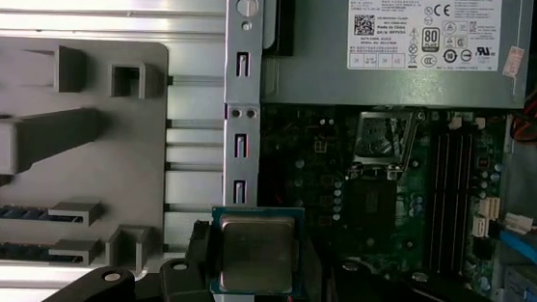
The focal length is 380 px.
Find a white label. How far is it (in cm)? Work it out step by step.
Position in the image: (405, 26)
Edge pixels: (348, 26), (499, 28)
Span in the image = sqrt((499 - 348)**2 + (28 - 26)**2) = 151 px
True span ~ 7.7 cm
Depth = focal length * true span / span in the image = 380 * 7.7 / 151 = 19.4 cm
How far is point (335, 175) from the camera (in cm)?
34.0
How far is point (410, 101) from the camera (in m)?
0.20
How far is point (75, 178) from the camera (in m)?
0.35
